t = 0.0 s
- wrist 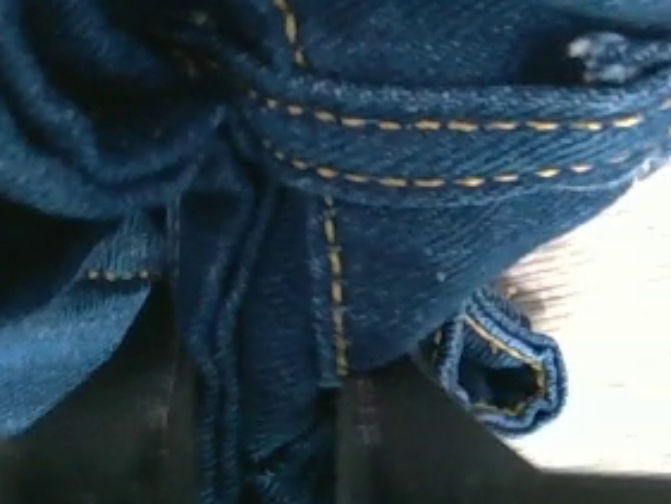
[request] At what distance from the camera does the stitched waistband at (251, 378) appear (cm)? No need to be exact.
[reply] 11 centimetres
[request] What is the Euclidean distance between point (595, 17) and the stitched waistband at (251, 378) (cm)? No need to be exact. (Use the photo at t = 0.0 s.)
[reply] 5 centimetres
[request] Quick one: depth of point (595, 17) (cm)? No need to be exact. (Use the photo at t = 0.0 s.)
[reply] 8 centimetres
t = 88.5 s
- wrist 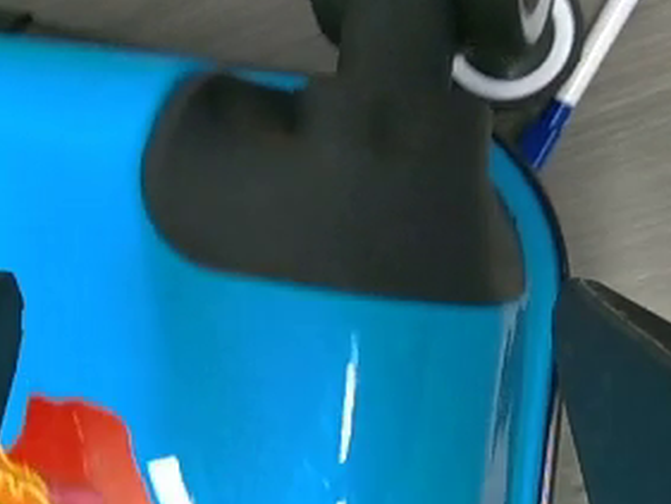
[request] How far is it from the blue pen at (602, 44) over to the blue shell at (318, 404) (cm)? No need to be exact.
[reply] 23 centimetres
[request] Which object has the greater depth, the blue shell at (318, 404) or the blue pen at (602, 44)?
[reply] The blue pen
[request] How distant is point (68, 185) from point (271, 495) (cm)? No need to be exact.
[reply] 8 centimetres
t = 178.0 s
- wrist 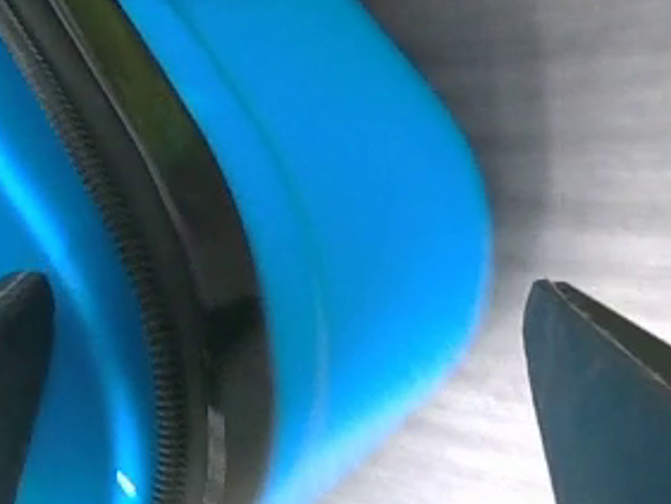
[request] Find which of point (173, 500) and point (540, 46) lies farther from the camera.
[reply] Point (540, 46)
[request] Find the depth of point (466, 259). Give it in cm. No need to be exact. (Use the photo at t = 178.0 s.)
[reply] 21 centimetres
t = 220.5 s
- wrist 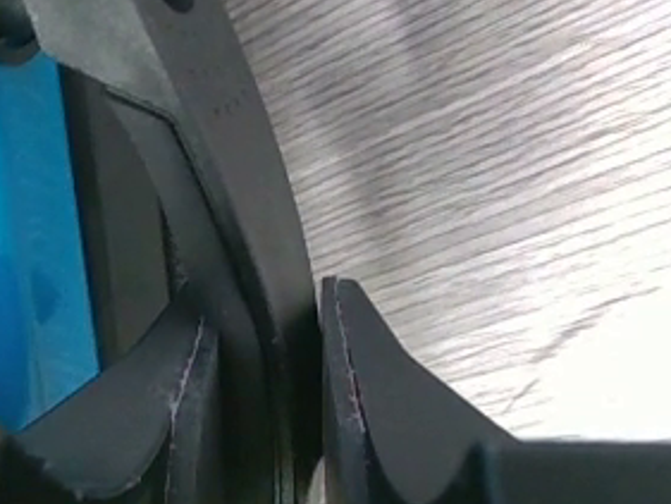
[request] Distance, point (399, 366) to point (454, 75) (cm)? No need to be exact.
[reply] 9 centimetres
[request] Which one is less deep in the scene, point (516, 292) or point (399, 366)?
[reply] Point (399, 366)
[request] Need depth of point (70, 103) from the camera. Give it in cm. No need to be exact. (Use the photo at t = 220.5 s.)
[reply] 12 centimetres
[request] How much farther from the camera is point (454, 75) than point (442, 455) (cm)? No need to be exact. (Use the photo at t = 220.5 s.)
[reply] 10 centimetres
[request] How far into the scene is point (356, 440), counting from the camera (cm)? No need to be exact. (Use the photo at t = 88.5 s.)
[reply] 18 centimetres
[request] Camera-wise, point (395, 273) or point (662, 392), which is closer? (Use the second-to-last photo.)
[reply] Point (662, 392)
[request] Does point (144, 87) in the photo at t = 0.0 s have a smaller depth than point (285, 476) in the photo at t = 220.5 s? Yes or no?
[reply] Yes
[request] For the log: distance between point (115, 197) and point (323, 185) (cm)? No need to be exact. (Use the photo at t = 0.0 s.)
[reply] 3 centimetres
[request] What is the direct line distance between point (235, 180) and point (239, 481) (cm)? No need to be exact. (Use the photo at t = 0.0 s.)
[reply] 4 centimetres
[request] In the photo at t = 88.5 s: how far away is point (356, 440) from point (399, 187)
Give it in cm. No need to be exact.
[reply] 5 centimetres
